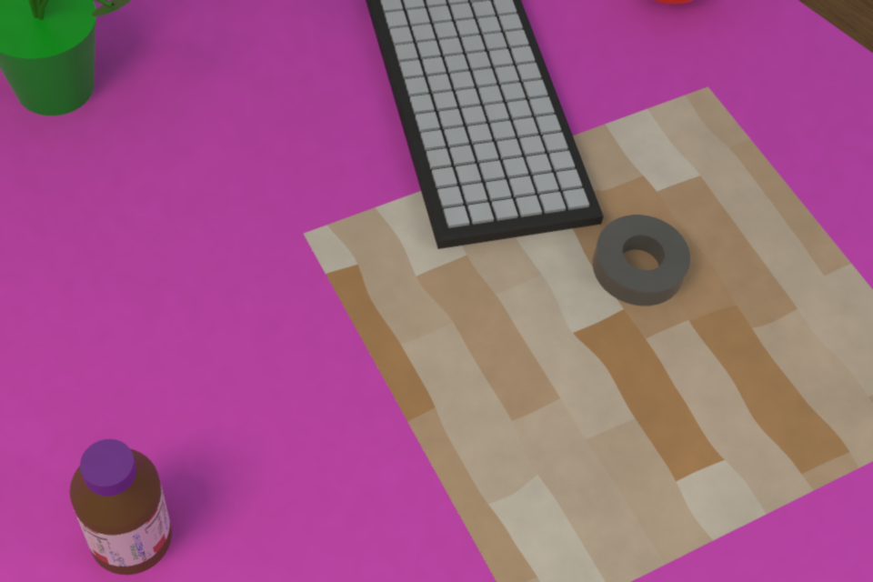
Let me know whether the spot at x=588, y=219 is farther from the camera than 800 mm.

yep

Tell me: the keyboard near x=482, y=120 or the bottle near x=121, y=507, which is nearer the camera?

the bottle

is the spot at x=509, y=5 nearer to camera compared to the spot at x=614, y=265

nope

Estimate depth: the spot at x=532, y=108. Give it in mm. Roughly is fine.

approx. 1025 mm

